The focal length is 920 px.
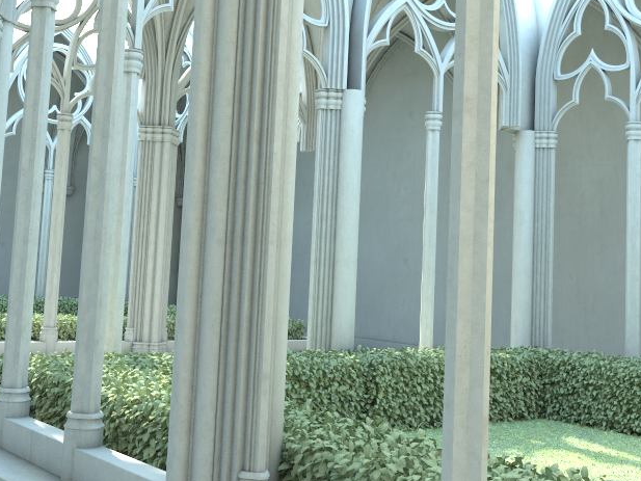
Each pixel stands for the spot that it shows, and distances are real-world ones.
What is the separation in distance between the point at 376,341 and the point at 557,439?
38.6ft

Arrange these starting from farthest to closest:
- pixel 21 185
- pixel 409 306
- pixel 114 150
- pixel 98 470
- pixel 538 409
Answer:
1. pixel 409 306
2. pixel 538 409
3. pixel 21 185
4. pixel 114 150
5. pixel 98 470

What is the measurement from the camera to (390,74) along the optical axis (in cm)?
2258

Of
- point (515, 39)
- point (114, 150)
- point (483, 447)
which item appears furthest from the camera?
point (515, 39)

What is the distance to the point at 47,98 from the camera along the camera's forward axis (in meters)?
7.30

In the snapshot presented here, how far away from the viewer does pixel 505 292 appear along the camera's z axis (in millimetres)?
19500

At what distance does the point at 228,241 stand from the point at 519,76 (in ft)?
31.5

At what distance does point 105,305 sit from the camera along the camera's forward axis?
6.25 m

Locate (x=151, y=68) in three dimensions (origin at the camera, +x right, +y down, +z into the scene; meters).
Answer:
(-2.79, -2.83, 14.92)

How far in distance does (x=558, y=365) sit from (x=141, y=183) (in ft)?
23.0

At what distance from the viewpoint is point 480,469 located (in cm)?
355

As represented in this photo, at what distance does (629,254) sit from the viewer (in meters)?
12.6

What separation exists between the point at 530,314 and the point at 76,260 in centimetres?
1740

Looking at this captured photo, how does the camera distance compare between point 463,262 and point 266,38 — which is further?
point 266,38

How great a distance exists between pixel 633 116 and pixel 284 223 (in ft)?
29.5

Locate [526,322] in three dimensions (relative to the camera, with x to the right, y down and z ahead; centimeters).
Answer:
(297, 118, 1358)

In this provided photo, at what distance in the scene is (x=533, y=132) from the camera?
13706 mm

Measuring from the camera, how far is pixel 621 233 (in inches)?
687

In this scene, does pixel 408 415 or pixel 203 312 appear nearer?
pixel 203 312

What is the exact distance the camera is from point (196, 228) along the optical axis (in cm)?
474

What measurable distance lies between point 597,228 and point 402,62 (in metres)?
6.85

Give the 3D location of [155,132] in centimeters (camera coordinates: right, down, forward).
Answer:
(-269, -176, 1483)
